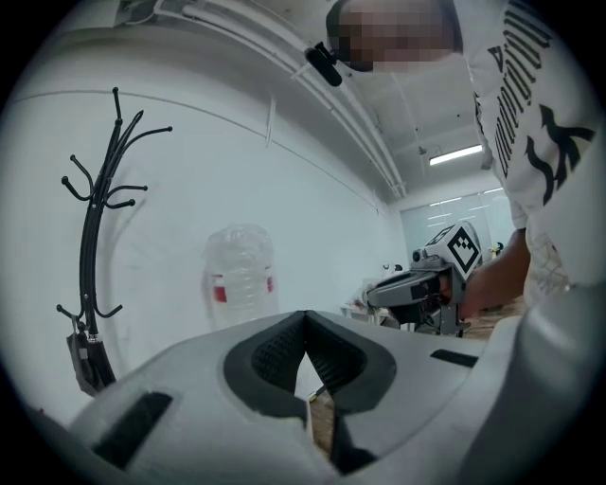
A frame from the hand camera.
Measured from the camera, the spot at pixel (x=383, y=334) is 64 millimetres away.
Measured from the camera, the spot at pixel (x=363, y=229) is 1847 millimetres away.
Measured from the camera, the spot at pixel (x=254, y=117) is 888 millimetres away.
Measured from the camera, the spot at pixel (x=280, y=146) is 1046 millimetres away.
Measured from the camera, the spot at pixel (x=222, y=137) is 711 millimetres away.
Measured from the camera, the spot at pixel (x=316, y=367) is 84 millimetres away.
